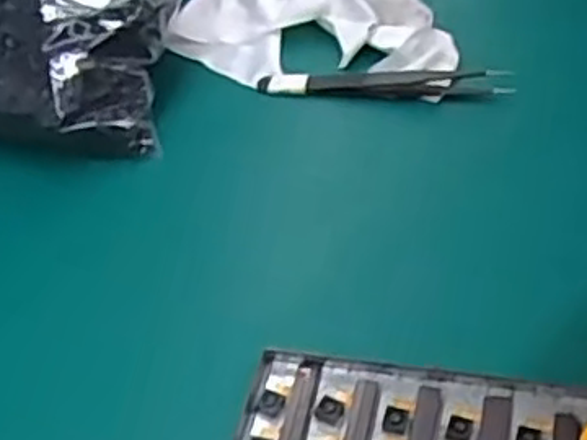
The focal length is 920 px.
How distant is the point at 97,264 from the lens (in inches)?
18.60

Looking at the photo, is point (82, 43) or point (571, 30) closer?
point (82, 43)

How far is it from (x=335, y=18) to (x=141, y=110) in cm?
11.6

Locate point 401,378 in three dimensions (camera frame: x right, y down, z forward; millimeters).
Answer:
(40, 59, 338)

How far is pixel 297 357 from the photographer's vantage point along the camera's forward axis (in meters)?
0.349

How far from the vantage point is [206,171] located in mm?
470

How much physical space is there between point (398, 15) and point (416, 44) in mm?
30

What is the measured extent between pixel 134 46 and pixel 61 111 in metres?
0.048

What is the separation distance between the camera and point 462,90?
44.6 centimetres

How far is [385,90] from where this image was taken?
452mm

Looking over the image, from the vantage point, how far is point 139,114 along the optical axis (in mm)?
450

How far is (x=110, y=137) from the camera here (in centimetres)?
44.4

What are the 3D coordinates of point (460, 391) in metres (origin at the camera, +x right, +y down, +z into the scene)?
(0.061, 0.063, 0.332)

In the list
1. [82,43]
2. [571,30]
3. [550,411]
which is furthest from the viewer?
[571,30]

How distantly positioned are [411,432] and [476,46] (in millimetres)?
377

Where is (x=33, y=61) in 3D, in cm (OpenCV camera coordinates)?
(-12.0, -7.4, 43.6)

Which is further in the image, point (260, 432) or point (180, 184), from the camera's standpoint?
point (180, 184)

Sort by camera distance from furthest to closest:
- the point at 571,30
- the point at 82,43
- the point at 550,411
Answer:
the point at 571,30 > the point at 82,43 > the point at 550,411

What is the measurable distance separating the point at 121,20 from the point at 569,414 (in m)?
0.275

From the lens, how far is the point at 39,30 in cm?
43.5

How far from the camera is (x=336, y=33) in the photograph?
1.617ft

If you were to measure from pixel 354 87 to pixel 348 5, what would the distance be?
56 millimetres

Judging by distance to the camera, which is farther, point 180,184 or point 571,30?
point 571,30
